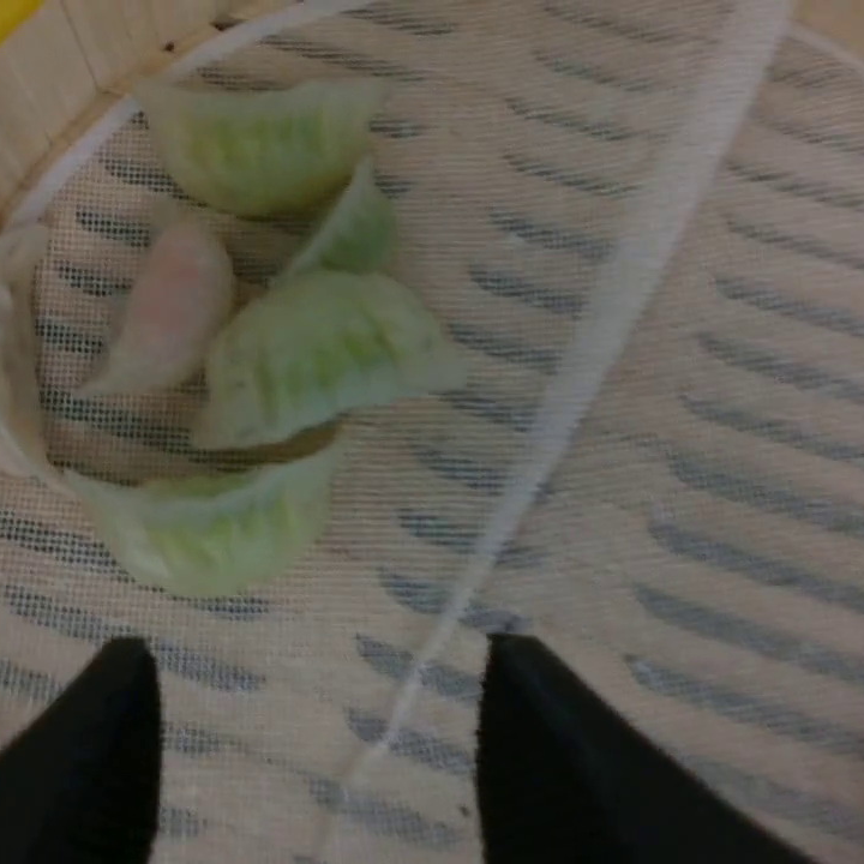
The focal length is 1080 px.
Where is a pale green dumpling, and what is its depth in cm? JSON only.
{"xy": [259, 151], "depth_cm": 24.1}
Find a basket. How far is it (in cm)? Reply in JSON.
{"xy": [30, 79], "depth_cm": 22.4}
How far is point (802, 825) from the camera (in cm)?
20.7
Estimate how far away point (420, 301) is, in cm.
24.2
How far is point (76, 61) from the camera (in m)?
0.229
